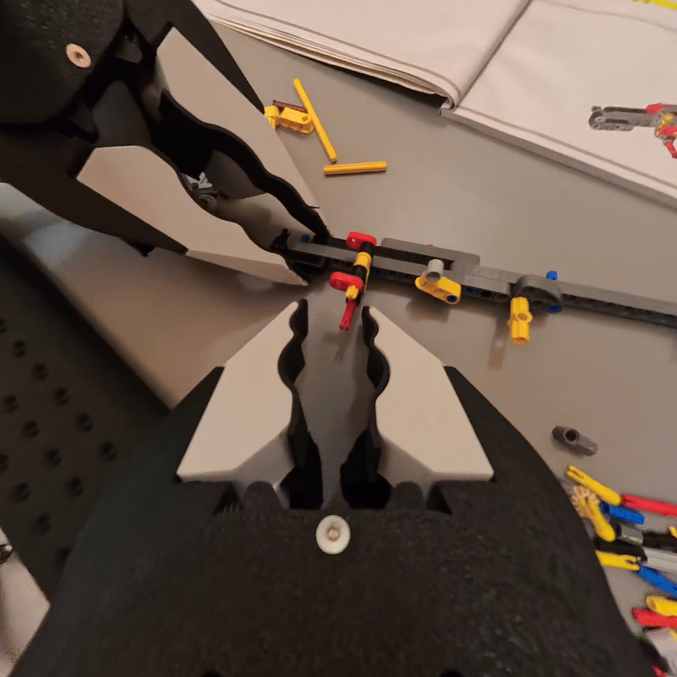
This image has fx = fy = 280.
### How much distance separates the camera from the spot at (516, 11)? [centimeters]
17.3 cm

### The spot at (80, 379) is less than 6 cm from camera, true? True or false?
false

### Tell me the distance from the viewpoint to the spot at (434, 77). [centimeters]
16.8 cm

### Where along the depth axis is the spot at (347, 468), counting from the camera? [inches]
5.9 in

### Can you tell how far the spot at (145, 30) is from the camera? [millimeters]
103 mm

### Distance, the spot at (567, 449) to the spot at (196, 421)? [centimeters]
16.4 cm

